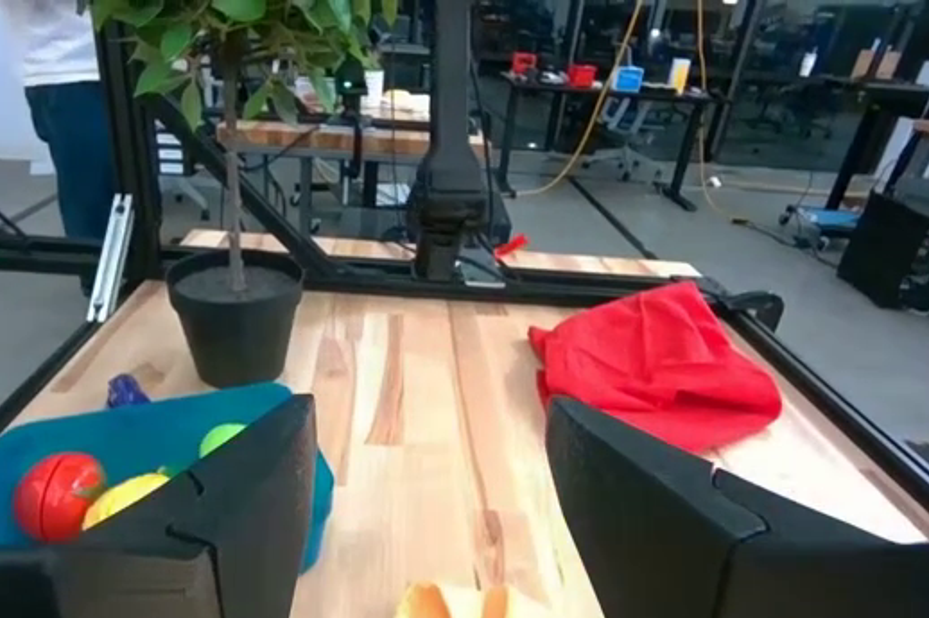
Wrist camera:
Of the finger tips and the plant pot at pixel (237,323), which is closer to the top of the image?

The plant pot at pixel (237,323).

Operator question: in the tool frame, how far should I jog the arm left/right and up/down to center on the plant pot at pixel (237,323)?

Left 5.3 inches, down 4.5 inches.

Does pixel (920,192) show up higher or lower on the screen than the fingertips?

Higher.

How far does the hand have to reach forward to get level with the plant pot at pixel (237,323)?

Approx. 13.8 inches.

